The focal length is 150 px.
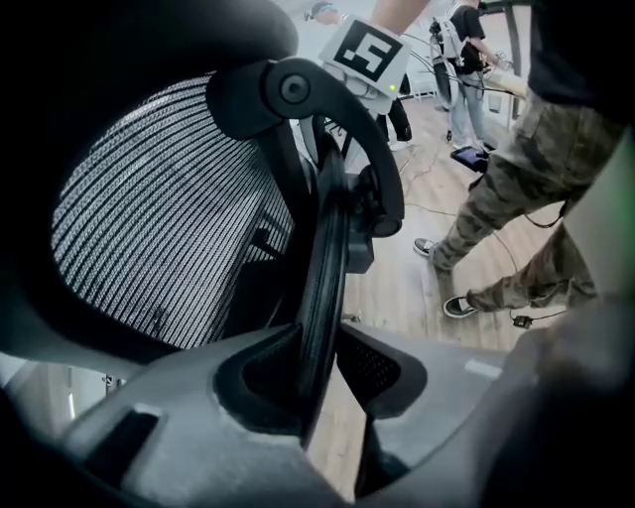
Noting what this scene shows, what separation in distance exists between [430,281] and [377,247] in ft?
1.321

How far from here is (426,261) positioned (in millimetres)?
804

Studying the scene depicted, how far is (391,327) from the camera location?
2.394 ft

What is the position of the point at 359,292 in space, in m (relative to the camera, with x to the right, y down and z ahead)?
(0.265, 0.248, 0.909)

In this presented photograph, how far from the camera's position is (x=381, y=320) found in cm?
77.1

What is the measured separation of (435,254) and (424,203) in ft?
1.530

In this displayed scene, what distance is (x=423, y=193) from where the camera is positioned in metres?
1.013

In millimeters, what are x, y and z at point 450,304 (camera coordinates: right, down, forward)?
(711, 274, 621)

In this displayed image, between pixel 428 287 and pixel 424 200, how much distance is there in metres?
0.680

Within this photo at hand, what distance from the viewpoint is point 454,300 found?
616 millimetres

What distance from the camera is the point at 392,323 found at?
73.7cm

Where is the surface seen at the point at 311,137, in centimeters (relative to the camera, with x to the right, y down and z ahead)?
(-0.9, -16.0, 17.7)

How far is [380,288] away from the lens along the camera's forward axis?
2.834 ft

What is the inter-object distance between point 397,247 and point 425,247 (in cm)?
17.9

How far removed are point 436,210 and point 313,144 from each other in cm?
114.1

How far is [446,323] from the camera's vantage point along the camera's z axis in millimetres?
599

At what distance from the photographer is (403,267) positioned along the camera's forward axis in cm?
85.6
